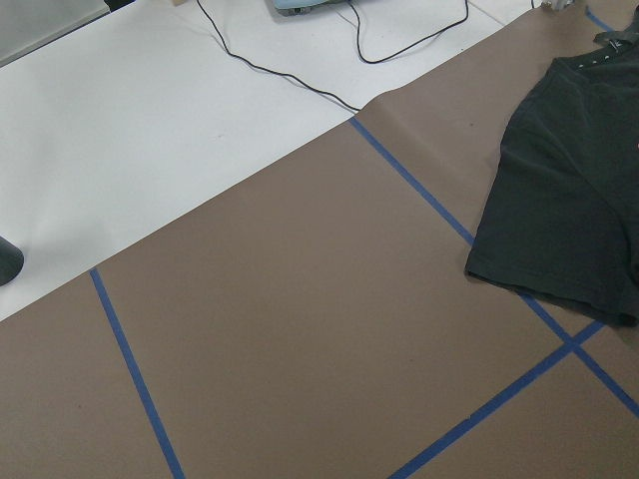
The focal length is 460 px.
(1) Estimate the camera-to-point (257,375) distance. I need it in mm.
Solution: 504 mm
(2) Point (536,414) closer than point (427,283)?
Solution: yep
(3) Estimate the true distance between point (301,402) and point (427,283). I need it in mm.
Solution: 192 mm
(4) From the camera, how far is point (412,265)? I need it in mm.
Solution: 543 mm
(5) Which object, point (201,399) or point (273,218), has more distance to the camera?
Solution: point (273,218)
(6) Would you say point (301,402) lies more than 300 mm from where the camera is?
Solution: yep
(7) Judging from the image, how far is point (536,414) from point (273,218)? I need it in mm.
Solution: 367 mm
